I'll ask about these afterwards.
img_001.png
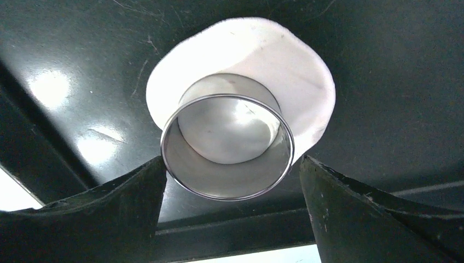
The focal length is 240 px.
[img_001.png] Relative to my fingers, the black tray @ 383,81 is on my right.
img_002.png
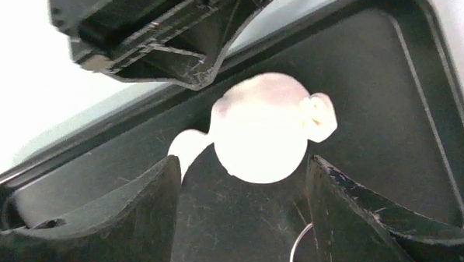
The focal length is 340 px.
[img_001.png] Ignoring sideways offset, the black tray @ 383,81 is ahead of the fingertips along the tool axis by 3.0 cm.
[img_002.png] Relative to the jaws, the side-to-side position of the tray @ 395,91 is 11.3 cm right.
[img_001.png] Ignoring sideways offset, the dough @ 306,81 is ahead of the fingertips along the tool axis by 2.3 cm.
